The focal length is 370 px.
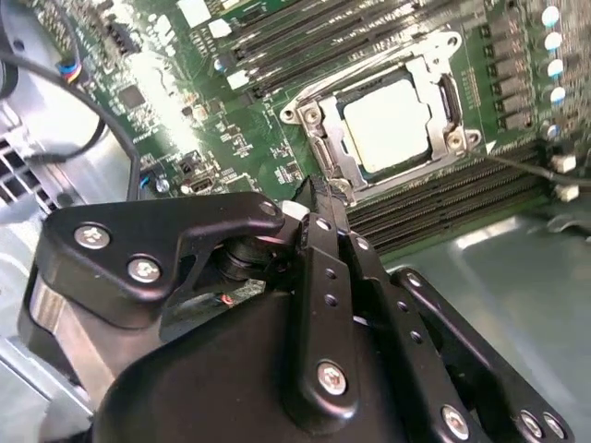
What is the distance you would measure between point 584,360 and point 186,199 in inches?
6.86

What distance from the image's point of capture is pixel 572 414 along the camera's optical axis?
13.9 cm

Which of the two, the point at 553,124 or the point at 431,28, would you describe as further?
the point at 553,124

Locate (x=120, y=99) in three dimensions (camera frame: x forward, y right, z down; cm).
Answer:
(20.0, -9.5, -6.6)

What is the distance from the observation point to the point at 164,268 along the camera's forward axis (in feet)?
0.234

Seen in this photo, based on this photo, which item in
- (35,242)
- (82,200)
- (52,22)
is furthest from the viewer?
(82,200)

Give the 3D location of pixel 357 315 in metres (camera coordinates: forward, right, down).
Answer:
(0.101, 0.018, 0.026)

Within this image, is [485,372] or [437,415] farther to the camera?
[485,372]

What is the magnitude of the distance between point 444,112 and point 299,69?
0.272 ft

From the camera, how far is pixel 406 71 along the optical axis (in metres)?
0.191

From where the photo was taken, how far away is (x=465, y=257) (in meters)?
0.230

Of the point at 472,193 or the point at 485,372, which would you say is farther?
the point at 472,193

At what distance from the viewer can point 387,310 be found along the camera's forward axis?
8.9cm

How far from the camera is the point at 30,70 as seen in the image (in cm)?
18.0

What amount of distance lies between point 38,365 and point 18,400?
2.8cm

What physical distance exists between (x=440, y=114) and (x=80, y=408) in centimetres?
25.4

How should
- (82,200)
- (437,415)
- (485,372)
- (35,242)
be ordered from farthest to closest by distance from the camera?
(82,200), (35,242), (485,372), (437,415)

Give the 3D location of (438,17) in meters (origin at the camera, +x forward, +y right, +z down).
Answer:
(0.184, 0.073, -0.103)

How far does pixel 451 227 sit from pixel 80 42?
24.0cm

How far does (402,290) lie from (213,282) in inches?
2.09

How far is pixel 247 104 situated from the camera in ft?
0.667

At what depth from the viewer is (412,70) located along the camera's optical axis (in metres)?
0.190

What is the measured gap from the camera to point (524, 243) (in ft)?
0.731
